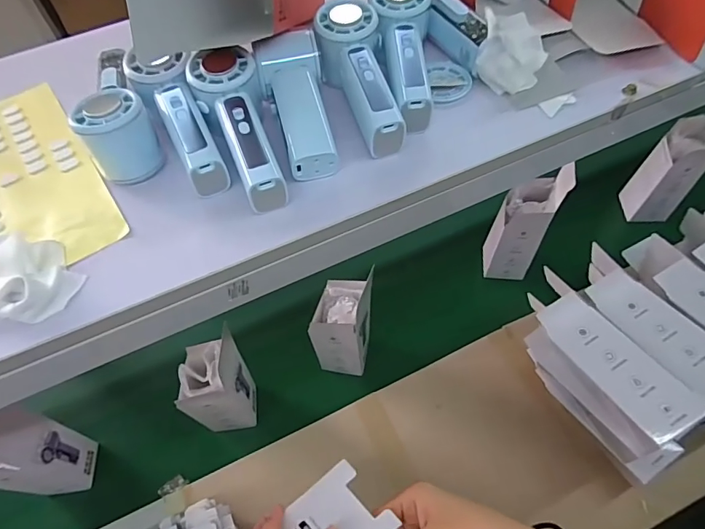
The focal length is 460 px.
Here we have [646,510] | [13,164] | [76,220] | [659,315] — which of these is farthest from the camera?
[646,510]

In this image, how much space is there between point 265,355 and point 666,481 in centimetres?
62.1

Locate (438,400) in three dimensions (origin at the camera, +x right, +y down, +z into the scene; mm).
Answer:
(142, 228, 761)

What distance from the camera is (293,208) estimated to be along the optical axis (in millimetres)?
380

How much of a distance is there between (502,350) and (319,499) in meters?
0.504

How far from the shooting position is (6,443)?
0.544 m

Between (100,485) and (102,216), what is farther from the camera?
(100,485)

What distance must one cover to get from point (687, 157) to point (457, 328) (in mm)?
485

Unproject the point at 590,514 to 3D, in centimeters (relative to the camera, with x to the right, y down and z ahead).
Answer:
(34.4, 36.3, 66.2)

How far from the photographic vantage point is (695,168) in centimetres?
81.3

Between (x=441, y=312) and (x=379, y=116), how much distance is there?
519 mm

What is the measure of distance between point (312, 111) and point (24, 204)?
26.2 centimetres

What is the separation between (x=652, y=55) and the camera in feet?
1.503

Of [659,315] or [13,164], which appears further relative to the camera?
[659,315]

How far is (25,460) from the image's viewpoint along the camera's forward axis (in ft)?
1.875

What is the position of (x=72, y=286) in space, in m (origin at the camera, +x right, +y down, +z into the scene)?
(-0.212, 0.017, 0.338)

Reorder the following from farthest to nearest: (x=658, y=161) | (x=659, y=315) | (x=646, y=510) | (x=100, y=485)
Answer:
(x=658, y=161) > (x=100, y=485) > (x=646, y=510) > (x=659, y=315)

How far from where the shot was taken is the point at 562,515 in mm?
672

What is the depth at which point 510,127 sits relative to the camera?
0.423m

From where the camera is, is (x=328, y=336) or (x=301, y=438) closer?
(x=328, y=336)

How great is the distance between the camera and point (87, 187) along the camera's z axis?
1.300ft

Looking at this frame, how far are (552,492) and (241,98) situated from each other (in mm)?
697

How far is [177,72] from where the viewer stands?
39.4 centimetres
